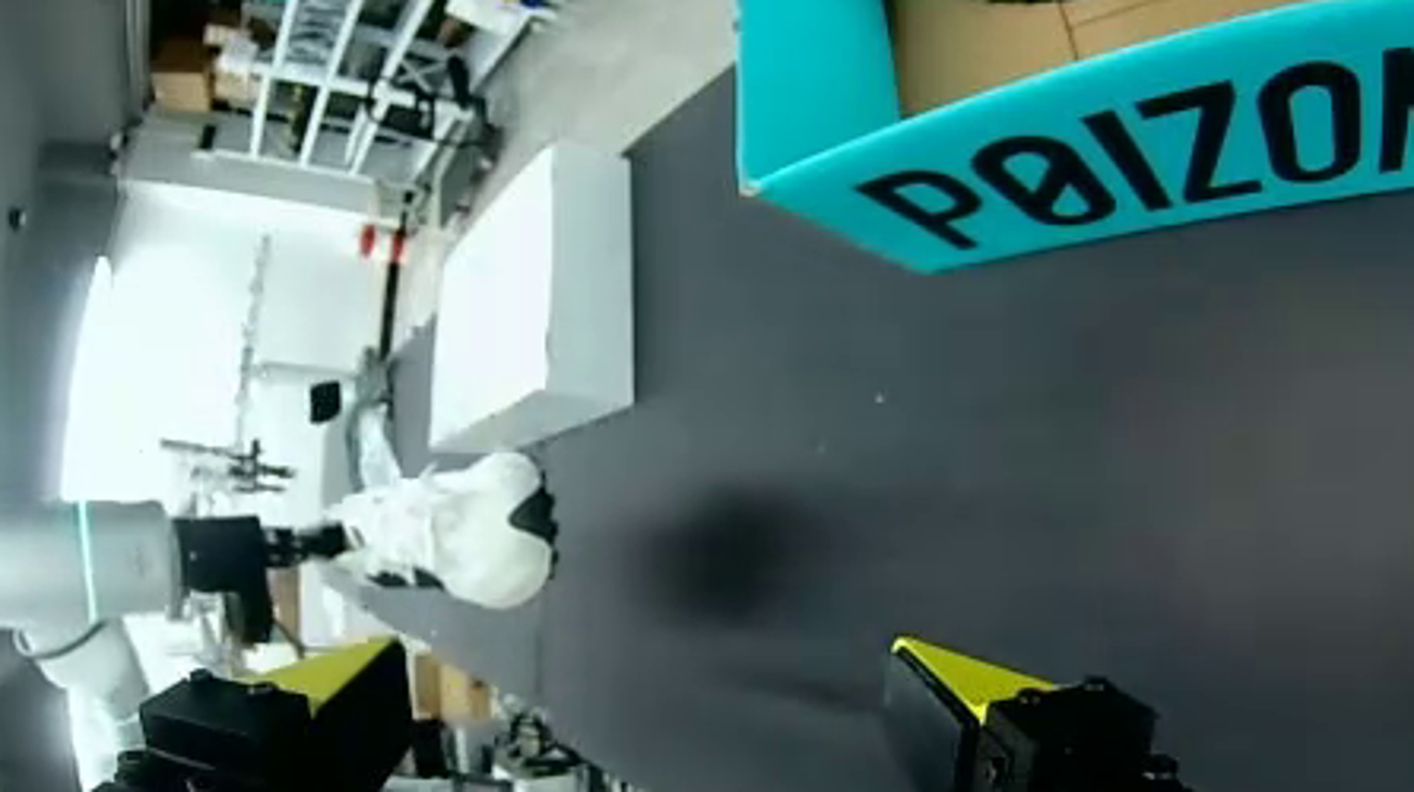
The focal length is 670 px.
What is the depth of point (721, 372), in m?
0.57
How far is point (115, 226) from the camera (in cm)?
369.0
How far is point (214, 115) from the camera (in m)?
4.10
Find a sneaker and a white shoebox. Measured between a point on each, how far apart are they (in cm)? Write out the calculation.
Sneaker: at (467, 530), depth ≈ 41.8 cm
White shoebox: at (537, 283), depth ≈ 66.2 cm
Offset across the image ≈ 20.7 cm
Depth offset = 66.2 - 41.8 = 24.4 cm
Straight-line distance = √(offset across the image² + depth offset²) = √(20.7² + 24.4²) = 32.0 cm
